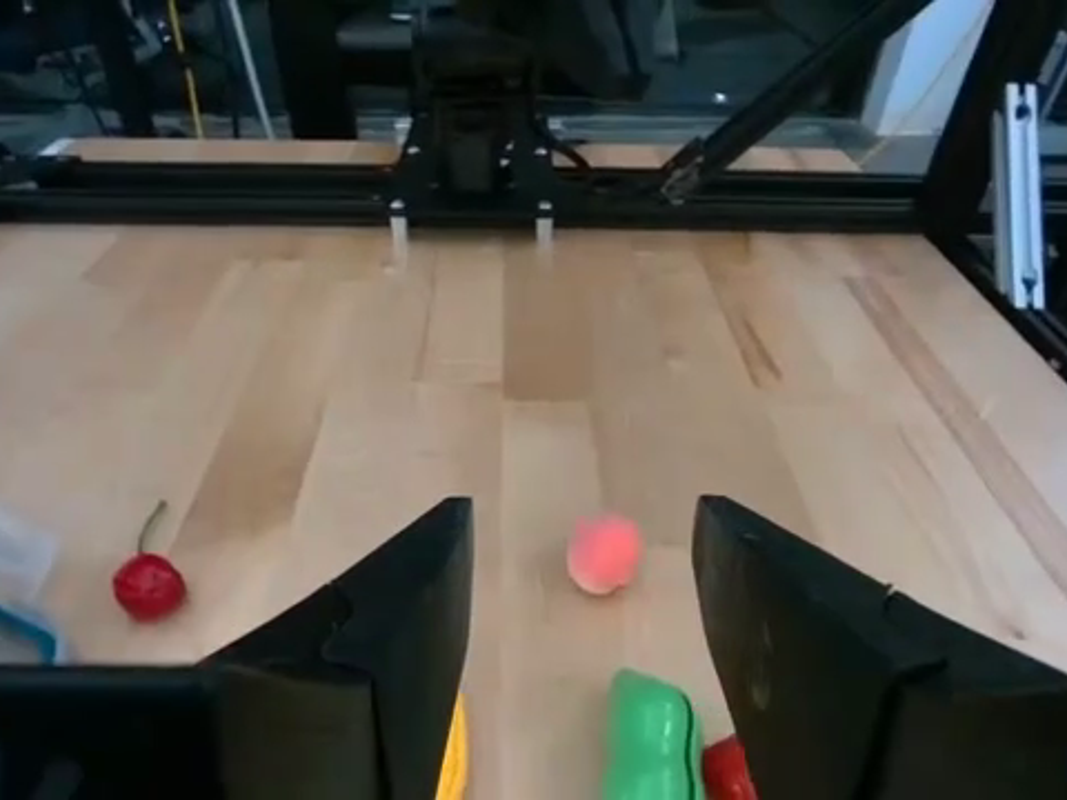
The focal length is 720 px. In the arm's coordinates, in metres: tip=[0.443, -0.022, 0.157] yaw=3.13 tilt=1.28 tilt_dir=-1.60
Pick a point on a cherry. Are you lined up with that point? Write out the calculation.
Cherry: at (147, 583)
Going straight down, the gripper lands: below the image
Gap right in the image ≈ -0.149 m
Gap up in the image ≈ 0.104 m
Image right, in the arm's axes = (cos(yaw), sin(yaw)) = (cos(3.13), sin(3.13)) = (-1.000, 0.012)
Image up, in the arm's axes = (-sin(yaw), cos(yaw)) = (-0.012, -1.000)
Move = gap right × image right + gap up × image up = -0.149 × (-1.000, 0.012) + 0.104 × (-0.012, -1.000) = (0.148, -0.106) m
Target = tip + move = (0.443, -0.022) + (0.148, -0.106) = (0.591, -0.128) m
Distance to move = √(0.148² + (-0.106)²) = 0.182 m
Lined up (within 0.02 m)? 0.182 ≥ 0.02, so no
